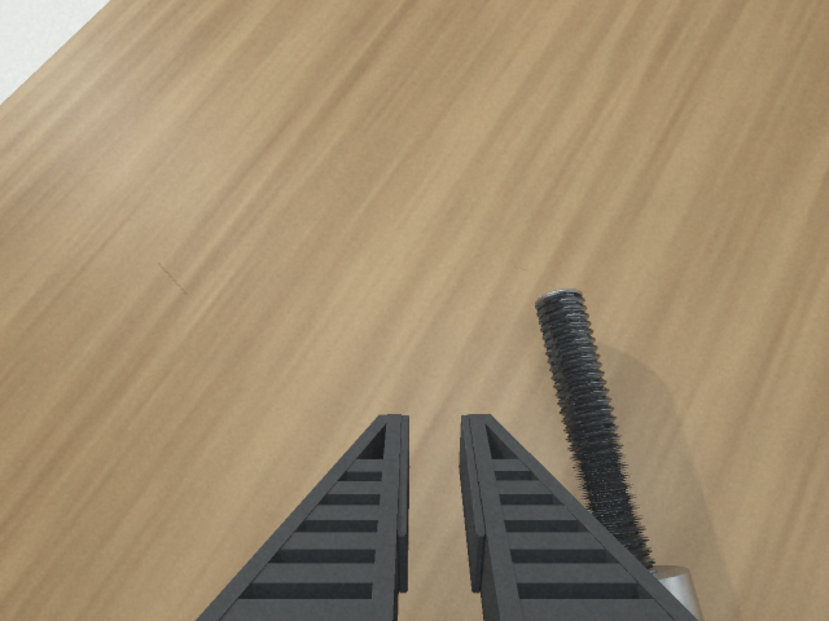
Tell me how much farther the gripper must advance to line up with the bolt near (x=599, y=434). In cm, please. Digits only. 1.7
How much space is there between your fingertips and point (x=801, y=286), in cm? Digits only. 10.9
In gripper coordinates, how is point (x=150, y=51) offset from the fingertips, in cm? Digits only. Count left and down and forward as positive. (10.3, -6.1, 14.5)
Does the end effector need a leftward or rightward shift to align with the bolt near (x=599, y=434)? right
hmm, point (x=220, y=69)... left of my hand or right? left
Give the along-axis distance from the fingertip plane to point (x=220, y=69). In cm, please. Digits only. 13.3
